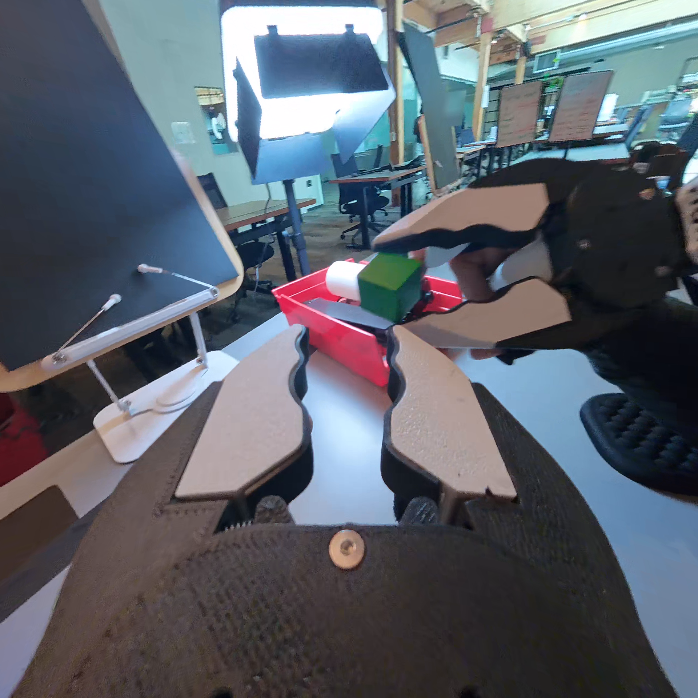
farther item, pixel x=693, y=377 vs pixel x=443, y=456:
pixel x=693, y=377
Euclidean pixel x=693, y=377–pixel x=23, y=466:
200.2 centimetres
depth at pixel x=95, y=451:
42.0 centimetres
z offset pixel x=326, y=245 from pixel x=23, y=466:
262.4 centimetres
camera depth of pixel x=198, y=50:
389.4 centimetres
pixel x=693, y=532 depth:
25.6 centimetres
